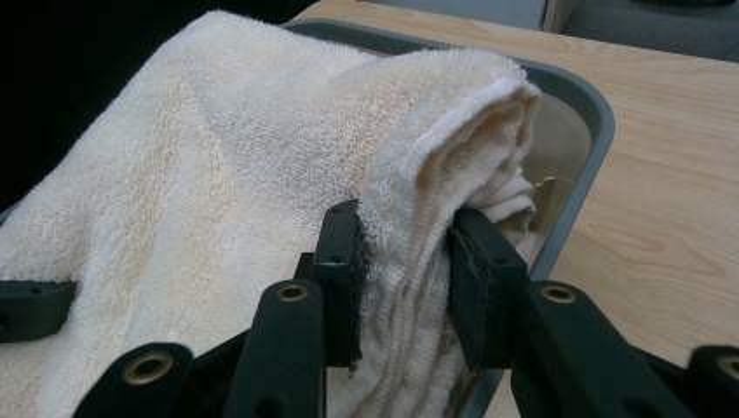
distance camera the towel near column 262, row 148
around 122 mm
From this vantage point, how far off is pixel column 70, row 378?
around 125 mm
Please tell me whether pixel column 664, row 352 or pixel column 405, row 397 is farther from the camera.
pixel column 664, row 352
